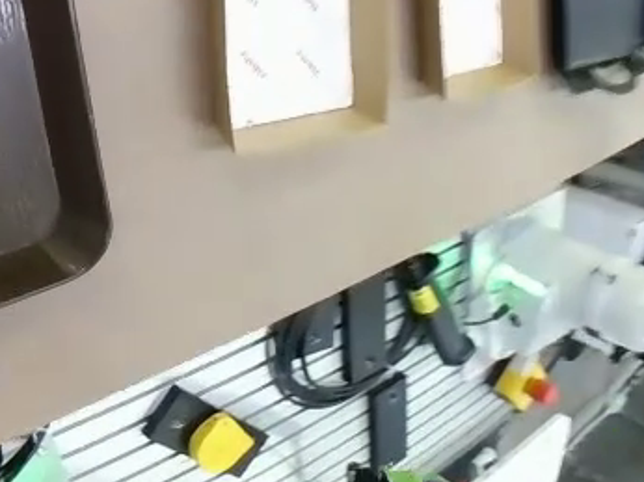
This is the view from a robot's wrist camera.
**What's the depth to the surface at (x=103, y=363)? I need it in inches.**
15.9 inches

**What's the depth to the surface at (x=105, y=235)? I need it in inches.**
13.8 inches

**What's the depth to the surface at (x=32, y=322)? I need it in inches.**
14.3 inches

**What's the depth to the surface at (x=30, y=244)? I need it in inches.**
13.6 inches

**What's the depth to the surface at (x=300, y=391)? I need it in inches.**
29.5 inches

**What's the depth to the surface at (x=69, y=159)? I need it in inches.**
13.4 inches

